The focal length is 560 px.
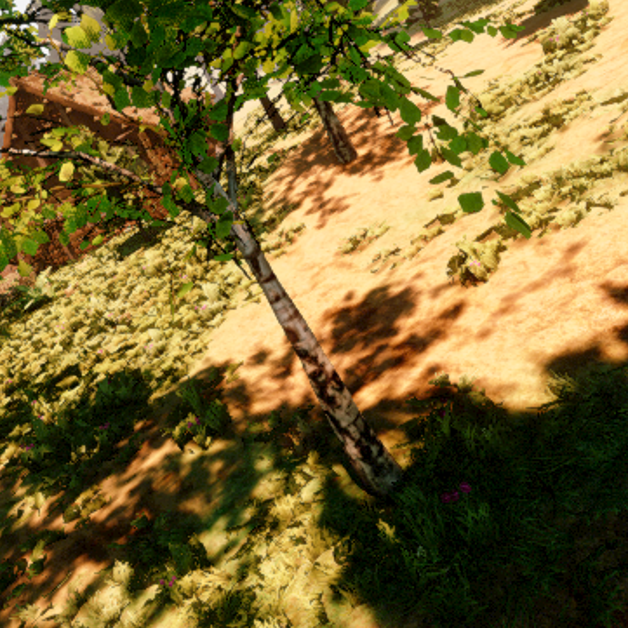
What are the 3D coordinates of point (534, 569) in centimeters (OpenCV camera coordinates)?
(112, 130, 345)

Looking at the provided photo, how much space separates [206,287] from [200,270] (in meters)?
1.44

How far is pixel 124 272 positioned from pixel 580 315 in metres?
10.9

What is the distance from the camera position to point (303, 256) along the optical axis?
9.71 metres

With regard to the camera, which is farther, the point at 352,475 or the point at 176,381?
the point at 176,381

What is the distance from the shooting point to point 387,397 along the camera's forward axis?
5387 mm

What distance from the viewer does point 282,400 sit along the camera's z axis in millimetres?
6222

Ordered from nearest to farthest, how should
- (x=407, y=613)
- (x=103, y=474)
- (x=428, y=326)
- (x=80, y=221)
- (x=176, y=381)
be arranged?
(x=80, y=221)
(x=407, y=613)
(x=428, y=326)
(x=103, y=474)
(x=176, y=381)

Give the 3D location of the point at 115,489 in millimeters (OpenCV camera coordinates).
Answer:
(-2184, 1867, 6134)

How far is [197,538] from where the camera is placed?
4553 millimetres

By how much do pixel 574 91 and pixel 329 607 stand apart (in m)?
7.84

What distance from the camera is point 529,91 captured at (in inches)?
386

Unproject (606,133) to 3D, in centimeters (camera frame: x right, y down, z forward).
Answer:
(329, -214, 678)

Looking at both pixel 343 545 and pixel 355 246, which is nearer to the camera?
pixel 343 545

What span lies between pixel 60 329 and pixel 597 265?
9741mm

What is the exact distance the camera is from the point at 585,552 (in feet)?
11.2

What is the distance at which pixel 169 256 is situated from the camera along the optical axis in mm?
12608

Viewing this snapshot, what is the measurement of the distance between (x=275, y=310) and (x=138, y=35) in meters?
2.32

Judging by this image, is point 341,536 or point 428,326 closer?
point 341,536

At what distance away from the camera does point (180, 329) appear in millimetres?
9416

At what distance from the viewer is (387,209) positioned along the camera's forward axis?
30.8ft

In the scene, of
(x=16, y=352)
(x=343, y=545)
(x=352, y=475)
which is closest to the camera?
(x=343, y=545)

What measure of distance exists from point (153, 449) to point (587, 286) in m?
4.68
